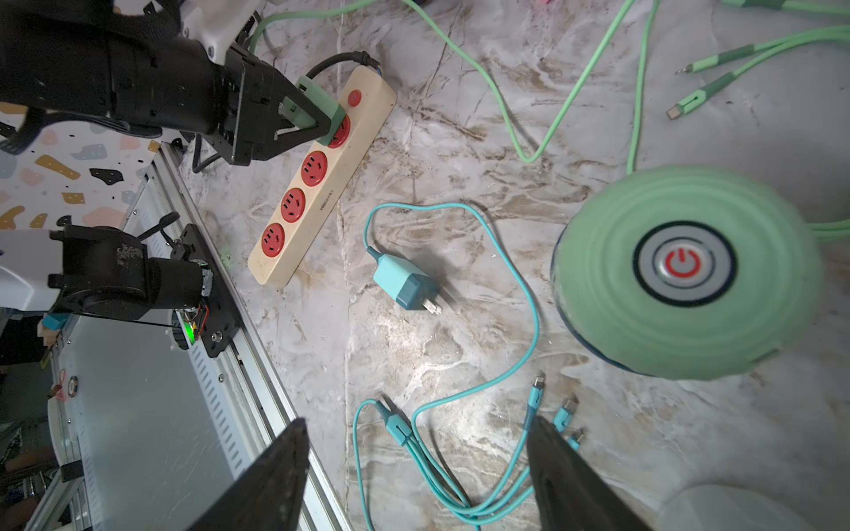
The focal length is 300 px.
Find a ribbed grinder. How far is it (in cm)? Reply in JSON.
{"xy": [608, 294], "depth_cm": 11.5}
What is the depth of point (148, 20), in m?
0.17
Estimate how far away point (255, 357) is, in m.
0.37
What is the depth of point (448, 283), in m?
0.27
